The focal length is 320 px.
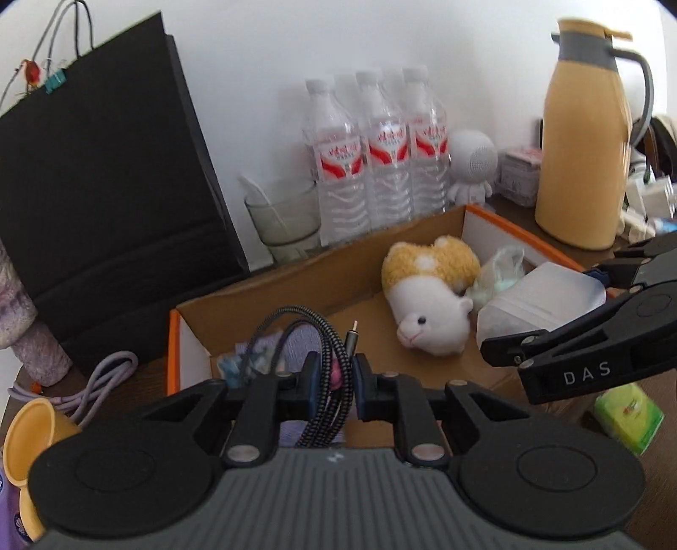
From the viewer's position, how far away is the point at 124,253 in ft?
0.83

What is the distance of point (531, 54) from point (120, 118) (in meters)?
0.63

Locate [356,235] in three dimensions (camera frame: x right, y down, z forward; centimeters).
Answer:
(2.5, -6.3, 40.6)

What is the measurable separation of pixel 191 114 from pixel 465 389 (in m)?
0.31

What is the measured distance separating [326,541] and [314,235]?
347 millimetres

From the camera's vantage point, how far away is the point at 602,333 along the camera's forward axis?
0.09m

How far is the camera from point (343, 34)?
300 millimetres

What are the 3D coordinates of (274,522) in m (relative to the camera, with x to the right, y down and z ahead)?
(-0.010, 0.039, 0.040)

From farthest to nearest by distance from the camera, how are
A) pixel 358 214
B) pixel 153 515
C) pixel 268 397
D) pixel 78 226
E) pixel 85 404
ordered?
pixel 358 214 → pixel 85 404 → pixel 78 226 → pixel 268 397 → pixel 153 515

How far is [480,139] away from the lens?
374 millimetres

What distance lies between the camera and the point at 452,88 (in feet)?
1.25

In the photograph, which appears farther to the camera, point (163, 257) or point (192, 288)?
point (192, 288)

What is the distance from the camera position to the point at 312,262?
29.4cm

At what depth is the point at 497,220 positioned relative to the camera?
292mm

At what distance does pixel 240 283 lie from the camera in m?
0.28

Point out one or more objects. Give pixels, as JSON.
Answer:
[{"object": "coiled braided cable", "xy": [326, 352]}]

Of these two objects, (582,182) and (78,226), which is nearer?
(78,226)
